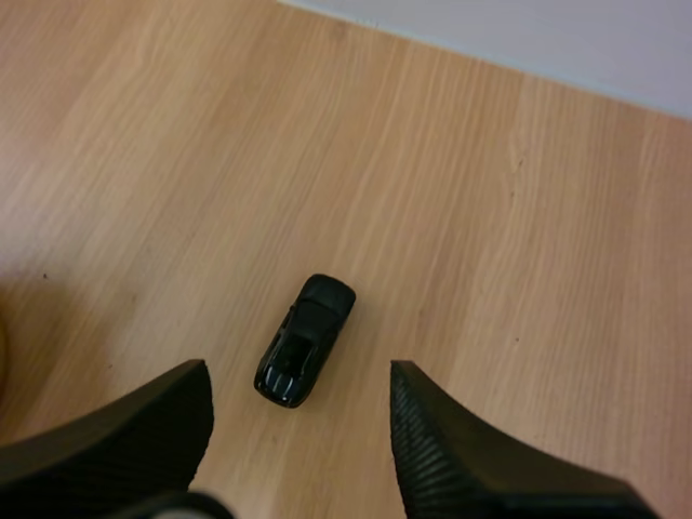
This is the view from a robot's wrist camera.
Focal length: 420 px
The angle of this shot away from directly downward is 19°.
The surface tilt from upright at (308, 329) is 84°.
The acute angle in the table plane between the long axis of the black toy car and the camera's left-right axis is 64°.
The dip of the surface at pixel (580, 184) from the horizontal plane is 0°.
